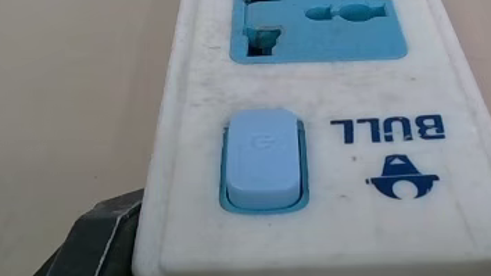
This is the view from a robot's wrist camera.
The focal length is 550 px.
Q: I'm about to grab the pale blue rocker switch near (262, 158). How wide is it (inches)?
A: ~0.4 in
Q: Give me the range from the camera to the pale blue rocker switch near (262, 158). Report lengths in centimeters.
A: ~7.8 cm
